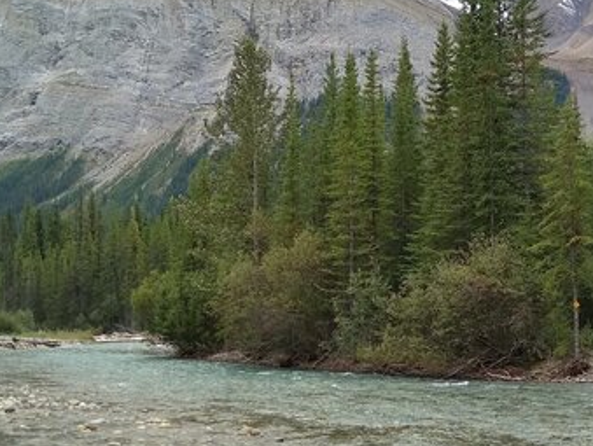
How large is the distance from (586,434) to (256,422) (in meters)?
8.13

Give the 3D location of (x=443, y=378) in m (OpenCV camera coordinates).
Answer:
(7.24, 7.62, 42.83)

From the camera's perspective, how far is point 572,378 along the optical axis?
38546 mm

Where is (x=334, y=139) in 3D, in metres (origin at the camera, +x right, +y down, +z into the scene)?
(2.79, -5.94, 61.96)

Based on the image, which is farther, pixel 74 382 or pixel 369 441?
pixel 74 382

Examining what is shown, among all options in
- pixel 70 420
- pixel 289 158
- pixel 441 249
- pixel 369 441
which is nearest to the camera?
pixel 369 441

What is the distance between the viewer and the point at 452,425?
21699 millimetres

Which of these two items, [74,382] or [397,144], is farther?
[397,144]

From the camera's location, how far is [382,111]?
66318mm

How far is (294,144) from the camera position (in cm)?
6958

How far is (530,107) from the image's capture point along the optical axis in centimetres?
5043

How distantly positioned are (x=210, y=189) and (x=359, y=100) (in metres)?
16.5

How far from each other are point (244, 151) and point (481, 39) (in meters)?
22.2

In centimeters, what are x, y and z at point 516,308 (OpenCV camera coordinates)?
(1104, 428, 4338)

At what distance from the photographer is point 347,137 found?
58220 mm

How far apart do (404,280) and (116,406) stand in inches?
990

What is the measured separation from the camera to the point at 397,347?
4710 centimetres

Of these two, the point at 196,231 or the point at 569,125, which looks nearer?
the point at 569,125

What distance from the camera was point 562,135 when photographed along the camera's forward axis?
42.3 m

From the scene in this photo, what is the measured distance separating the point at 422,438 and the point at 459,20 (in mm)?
45889

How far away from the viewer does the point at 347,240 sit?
55.2m

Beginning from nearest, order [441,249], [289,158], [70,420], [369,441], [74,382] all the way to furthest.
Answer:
1. [369,441]
2. [70,420]
3. [74,382]
4. [441,249]
5. [289,158]

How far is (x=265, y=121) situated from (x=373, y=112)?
10926mm
